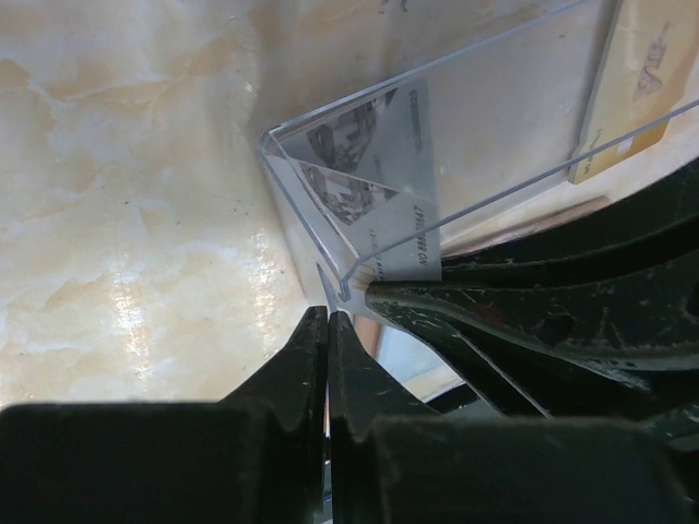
Query: Camera-to-surface at <410, 68> range?
Result: Approximately 15.2 cm
Query: Which would the camera see as farther away: the surface at <601, 431> or the surface at <478, 227>?
Result: The surface at <478, 227>
Query: What depth would a depth sensor at the camera report for the surface at <557, 311>?
Result: Approximately 10.8 cm
Query: Give me the range from the camera to the surface at <641, 70>.
Result: Approximately 20.8 cm
Query: How far into the scene is the surface at <249, 265>, counting from the camera?
Result: Approximately 17.7 cm
Query: How far do you reckon the surface at <601, 431> is from the surface at <557, 311>?
Result: Approximately 8.1 cm
